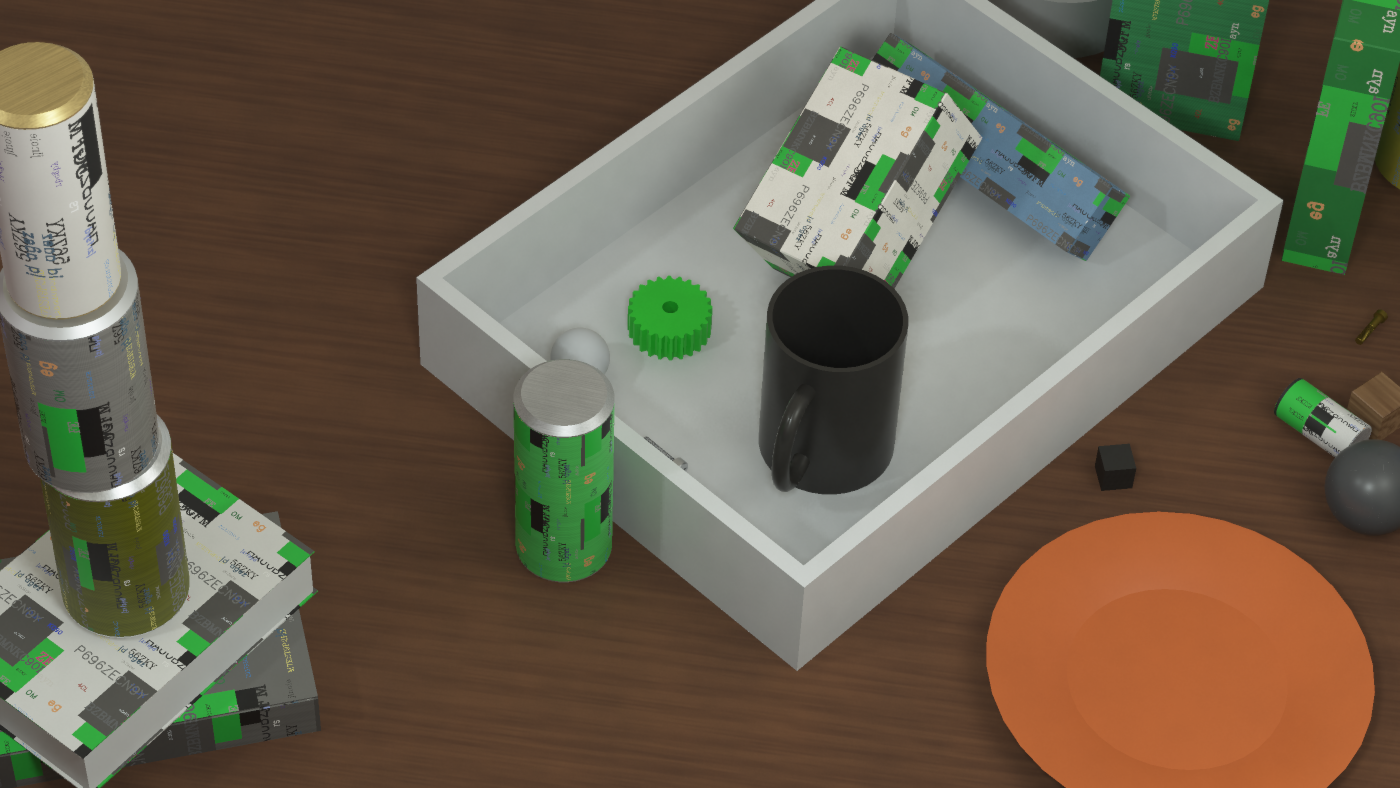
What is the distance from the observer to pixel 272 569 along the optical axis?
71.97 inches

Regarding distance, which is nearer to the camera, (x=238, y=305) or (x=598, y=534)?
(x=598, y=534)

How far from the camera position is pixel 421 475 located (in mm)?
1956

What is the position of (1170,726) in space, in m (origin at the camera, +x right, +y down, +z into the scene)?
(0.250, 0.177, 1.857)

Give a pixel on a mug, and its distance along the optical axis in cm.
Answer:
(830, 406), 189.3 cm

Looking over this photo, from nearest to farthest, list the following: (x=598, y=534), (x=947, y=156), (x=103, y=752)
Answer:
(x=103, y=752), (x=598, y=534), (x=947, y=156)

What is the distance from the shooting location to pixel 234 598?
181.5 cm

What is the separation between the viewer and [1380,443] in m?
1.93

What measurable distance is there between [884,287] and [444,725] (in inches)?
13.34

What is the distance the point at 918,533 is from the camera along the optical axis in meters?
1.89

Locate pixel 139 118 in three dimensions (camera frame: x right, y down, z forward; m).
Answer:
(-0.342, -0.168, 2.127)

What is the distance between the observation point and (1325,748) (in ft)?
6.04

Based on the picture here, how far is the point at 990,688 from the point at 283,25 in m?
0.65

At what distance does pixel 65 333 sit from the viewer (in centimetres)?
161.0

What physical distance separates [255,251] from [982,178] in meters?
0.43

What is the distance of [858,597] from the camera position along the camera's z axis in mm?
1882

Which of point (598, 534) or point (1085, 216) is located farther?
point (1085, 216)

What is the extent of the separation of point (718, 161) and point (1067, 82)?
21.5cm

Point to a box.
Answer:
[1020, 161]
